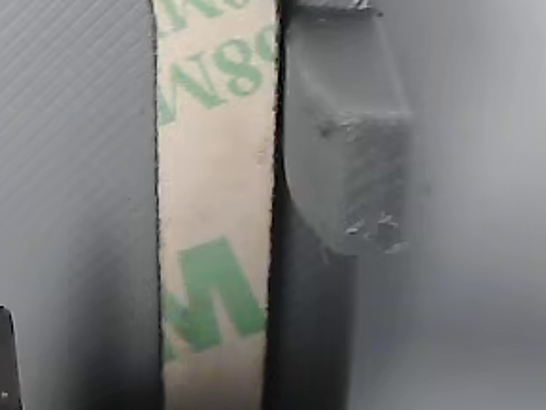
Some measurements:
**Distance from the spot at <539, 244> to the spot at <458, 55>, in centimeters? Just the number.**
3.4

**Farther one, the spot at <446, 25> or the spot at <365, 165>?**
spot at <446, 25>

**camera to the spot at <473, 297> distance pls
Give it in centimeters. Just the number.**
19.4

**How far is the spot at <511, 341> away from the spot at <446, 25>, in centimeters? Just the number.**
5.5

